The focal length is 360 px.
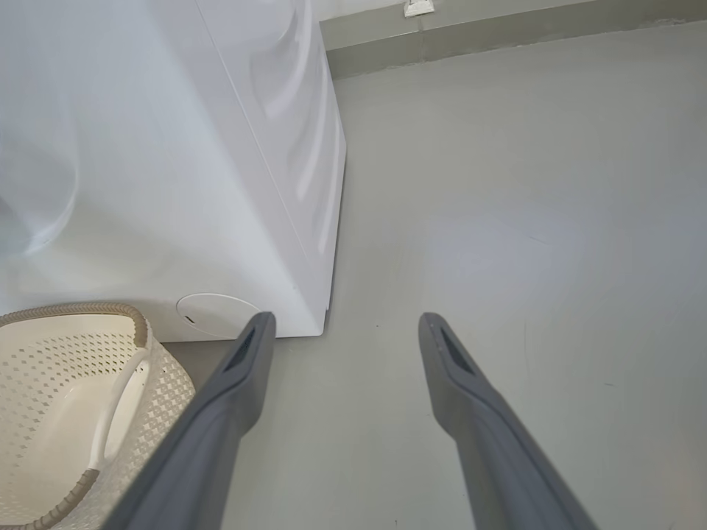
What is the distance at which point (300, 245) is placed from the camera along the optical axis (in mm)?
370

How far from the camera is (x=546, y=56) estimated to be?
745 millimetres

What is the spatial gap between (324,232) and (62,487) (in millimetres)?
419

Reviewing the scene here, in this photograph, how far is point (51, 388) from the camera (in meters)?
0.448

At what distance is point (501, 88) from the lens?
2.355ft

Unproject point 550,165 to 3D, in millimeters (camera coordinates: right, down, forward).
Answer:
(290, -147, 544)

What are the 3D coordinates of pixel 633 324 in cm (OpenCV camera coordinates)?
(27.6, 5.9, 36.5)

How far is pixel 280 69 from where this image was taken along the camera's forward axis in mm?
347

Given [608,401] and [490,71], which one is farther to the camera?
[490,71]

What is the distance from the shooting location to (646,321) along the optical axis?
36.4 cm

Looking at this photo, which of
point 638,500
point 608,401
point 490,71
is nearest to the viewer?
point 638,500

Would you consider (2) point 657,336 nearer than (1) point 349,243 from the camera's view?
Yes

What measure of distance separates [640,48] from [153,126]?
2.932ft

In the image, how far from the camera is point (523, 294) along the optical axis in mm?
413

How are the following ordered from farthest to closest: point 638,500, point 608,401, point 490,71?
1. point 490,71
2. point 608,401
3. point 638,500

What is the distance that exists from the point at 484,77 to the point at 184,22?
2.307 feet

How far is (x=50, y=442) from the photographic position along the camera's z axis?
42.4cm

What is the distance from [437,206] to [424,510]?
381 millimetres

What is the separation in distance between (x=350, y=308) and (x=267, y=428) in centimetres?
16.5

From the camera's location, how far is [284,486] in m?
0.334

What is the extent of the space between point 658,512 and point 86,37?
1.612ft

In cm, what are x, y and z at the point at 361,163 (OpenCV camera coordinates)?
(1.5, -18.3, 65.2)

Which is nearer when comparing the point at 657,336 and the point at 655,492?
the point at 655,492
